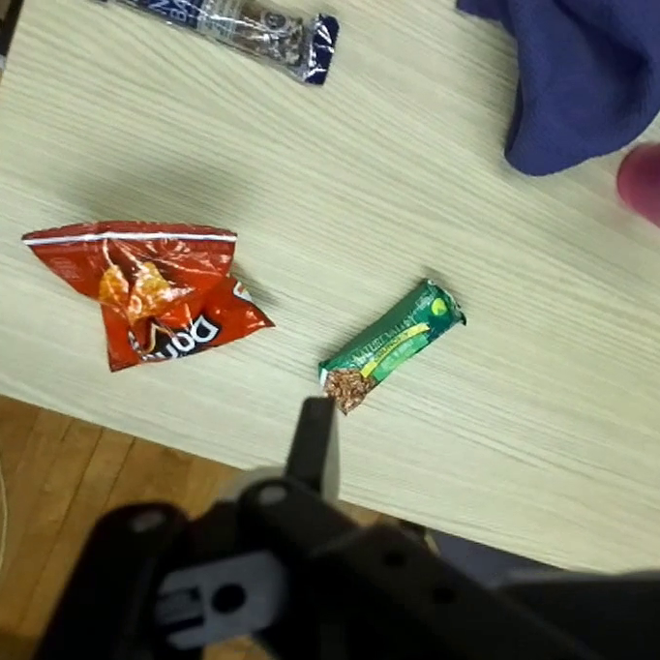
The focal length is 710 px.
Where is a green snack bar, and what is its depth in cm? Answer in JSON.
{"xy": [396, 340], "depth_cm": 56.2}
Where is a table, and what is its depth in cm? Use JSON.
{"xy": [369, 194], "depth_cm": 54.6}
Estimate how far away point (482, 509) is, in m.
0.67
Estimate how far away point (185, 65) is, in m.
0.49
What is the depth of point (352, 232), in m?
0.56
